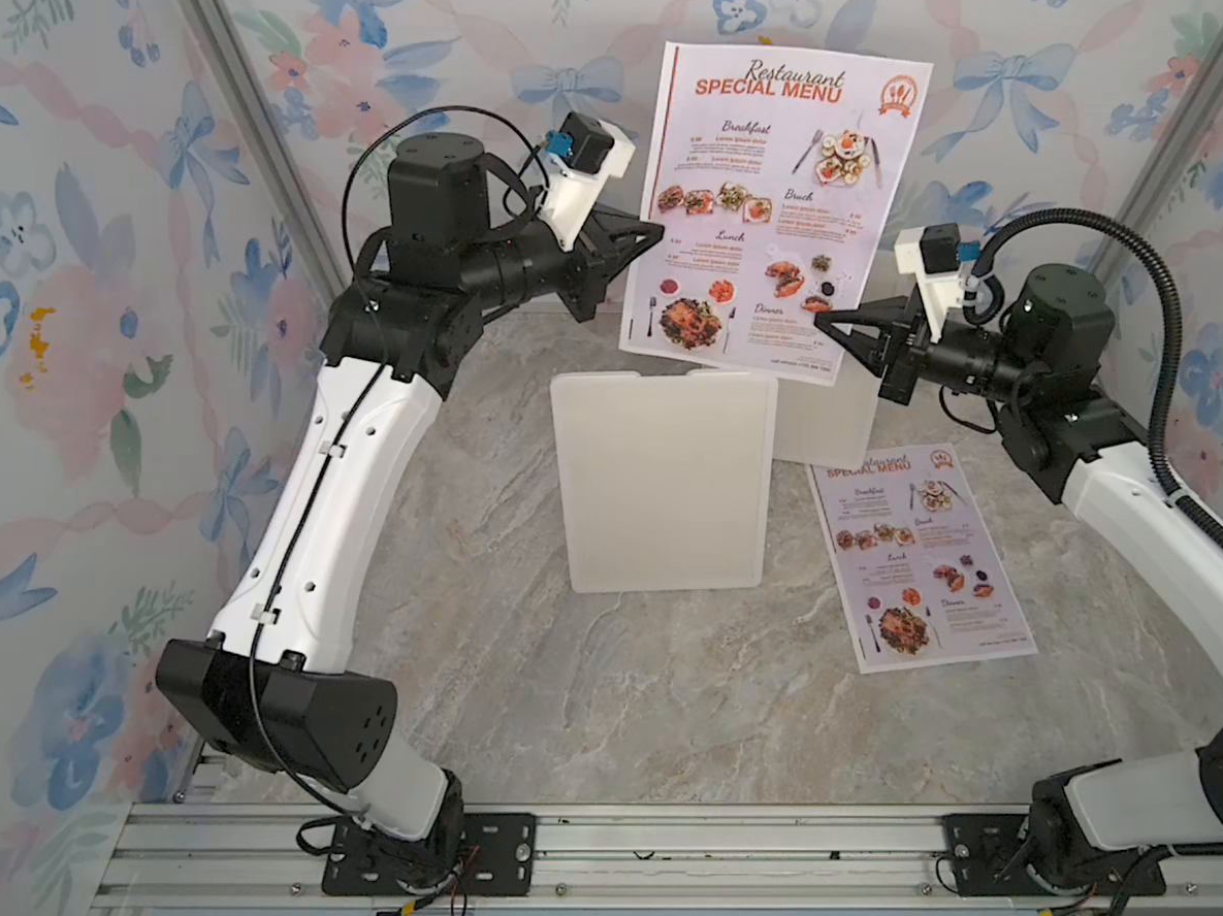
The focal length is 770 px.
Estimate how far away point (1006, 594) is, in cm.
93.5
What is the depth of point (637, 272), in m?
0.683
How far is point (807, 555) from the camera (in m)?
0.971
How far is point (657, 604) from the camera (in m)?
0.926
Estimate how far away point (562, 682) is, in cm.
87.1
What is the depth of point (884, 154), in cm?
61.8
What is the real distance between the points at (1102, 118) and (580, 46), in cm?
68.7
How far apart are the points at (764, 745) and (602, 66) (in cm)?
81.9
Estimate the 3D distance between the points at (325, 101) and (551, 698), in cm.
79.0
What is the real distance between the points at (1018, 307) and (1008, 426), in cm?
9.4
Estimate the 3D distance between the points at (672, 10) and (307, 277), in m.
0.673
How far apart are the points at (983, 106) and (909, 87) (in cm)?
49.5
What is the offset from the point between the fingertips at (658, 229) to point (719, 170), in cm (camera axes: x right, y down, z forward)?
4.9, -4.0, -3.4
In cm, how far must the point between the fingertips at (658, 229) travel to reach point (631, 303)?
8.1
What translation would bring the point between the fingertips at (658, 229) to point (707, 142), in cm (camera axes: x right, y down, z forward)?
3.8, -5.7, -5.3
